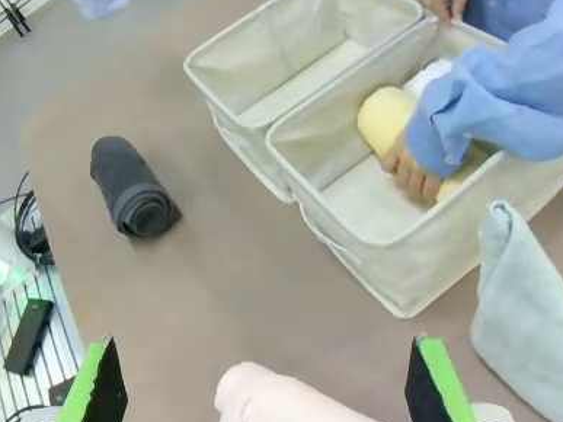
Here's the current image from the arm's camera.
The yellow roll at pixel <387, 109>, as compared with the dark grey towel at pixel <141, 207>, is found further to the right in the image.
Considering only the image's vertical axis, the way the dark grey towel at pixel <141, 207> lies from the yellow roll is down.
